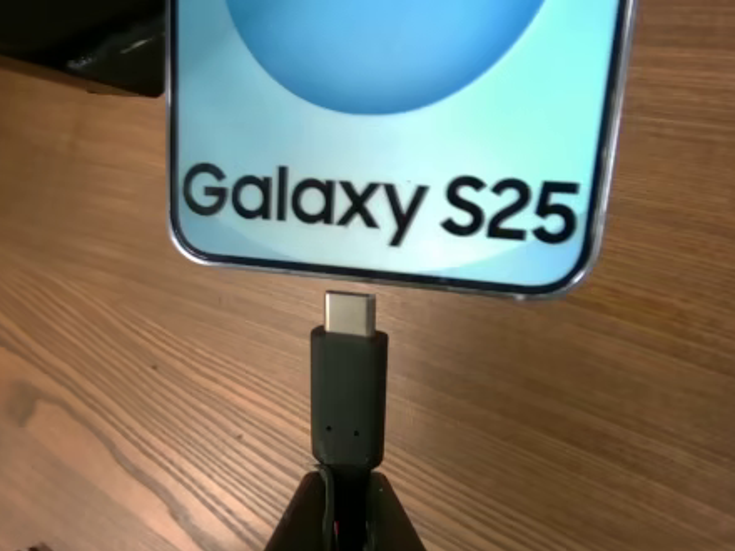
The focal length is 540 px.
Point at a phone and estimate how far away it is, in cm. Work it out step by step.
Location: (395, 126)
Opposite edges: (169, 148), (613, 148)
Size in pixels = 613 - 169 = 444 px
Physical size ~ 6.1 cm
Depth = focal length * physical size / size in pixels = 540 * 6.1 / 444 = 7.4 cm
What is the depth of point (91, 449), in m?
0.468
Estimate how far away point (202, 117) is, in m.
0.078
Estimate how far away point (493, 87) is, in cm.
6.9
